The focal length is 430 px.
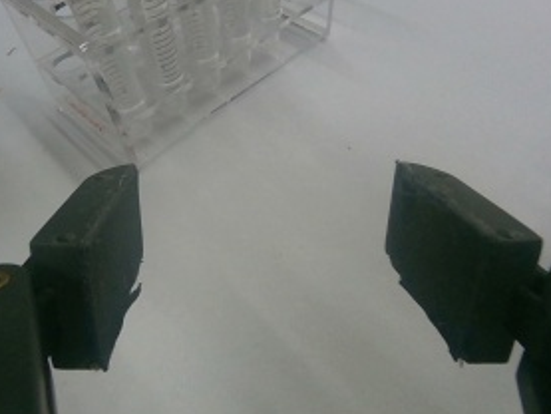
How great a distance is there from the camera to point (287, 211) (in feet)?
0.661

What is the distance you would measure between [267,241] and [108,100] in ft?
0.299

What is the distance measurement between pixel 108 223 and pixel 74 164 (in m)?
0.161

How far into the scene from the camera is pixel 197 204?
0.204 m

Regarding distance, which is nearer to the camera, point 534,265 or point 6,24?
point 534,265

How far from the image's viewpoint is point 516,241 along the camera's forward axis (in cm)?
7.3

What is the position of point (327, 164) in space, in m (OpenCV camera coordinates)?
(0.025, -0.021, 0.217)

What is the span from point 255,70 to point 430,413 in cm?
19.3

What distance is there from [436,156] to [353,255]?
7.2cm

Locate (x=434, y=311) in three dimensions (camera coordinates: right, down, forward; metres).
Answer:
(0.031, 0.021, 0.089)

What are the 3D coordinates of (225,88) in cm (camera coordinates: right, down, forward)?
(-2.9, -6.7, 24.2)

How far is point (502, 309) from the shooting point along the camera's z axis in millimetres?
78

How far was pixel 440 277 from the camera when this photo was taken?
87 millimetres

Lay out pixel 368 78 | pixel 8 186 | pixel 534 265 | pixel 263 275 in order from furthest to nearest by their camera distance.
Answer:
1. pixel 368 78
2. pixel 8 186
3. pixel 263 275
4. pixel 534 265

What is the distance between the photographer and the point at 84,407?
15.2cm

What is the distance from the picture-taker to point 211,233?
194 mm

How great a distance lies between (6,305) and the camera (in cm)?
6.0

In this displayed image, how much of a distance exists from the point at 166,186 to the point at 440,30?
7.87 inches

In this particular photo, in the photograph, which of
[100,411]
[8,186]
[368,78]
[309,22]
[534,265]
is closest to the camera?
[534,265]

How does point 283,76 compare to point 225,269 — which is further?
point 283,76

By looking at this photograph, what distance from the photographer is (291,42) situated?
272 mm

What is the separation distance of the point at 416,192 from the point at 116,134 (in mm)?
143

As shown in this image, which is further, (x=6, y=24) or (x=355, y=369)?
(x=6, y=24)
